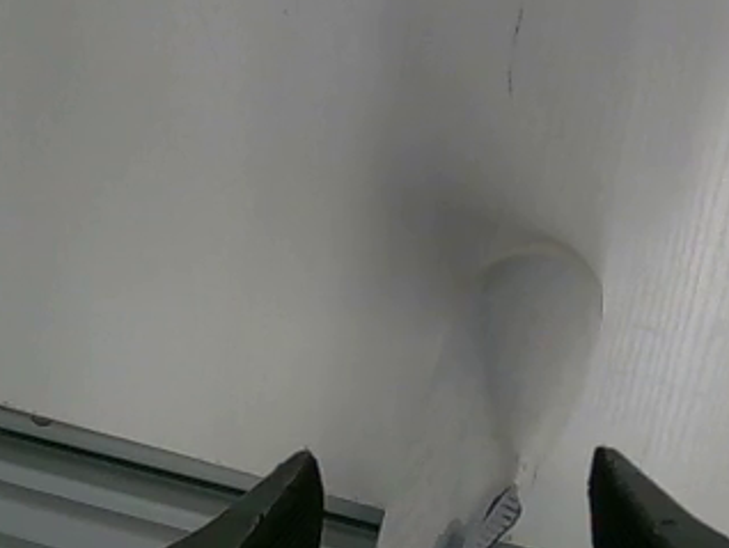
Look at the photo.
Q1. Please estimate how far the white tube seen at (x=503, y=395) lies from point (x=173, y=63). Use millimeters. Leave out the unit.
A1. 176

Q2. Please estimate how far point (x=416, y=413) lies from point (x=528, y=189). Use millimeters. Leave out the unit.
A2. 103

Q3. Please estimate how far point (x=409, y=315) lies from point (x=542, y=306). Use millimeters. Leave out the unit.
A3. 52

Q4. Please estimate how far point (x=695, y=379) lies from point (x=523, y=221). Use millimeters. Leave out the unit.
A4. 87

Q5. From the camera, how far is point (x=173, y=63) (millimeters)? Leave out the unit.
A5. 348

